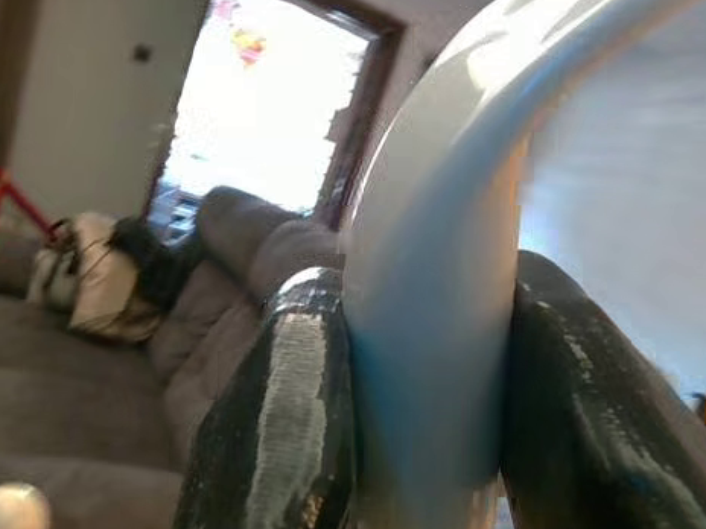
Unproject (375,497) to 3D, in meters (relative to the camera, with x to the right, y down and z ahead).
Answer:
(0.003, 0.031, 0.082)

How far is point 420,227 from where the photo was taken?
6.9cm

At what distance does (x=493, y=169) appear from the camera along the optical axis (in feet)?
0.219

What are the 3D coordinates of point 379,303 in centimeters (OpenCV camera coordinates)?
(0.3, 0.5, 7.3)

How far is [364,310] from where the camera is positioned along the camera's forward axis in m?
0.074

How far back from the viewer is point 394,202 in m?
0.071

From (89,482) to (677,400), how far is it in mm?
920

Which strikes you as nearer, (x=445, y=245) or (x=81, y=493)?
(x=445, y=245)

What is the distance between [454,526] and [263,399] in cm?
3.9

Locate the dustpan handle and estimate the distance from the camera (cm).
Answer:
(452, 250), 6.9 cm

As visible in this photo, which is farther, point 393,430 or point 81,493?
point 81,493

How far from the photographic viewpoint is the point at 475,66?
0.070 m

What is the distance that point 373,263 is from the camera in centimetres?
7.3

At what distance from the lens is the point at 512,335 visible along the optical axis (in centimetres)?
7.5

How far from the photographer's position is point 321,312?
7.3cm
